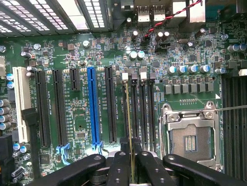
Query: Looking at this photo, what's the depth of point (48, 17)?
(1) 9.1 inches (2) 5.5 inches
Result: 2
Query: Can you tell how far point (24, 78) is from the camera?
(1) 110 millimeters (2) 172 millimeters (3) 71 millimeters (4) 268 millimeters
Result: 2
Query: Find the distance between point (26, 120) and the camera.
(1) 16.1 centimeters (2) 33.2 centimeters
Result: 1
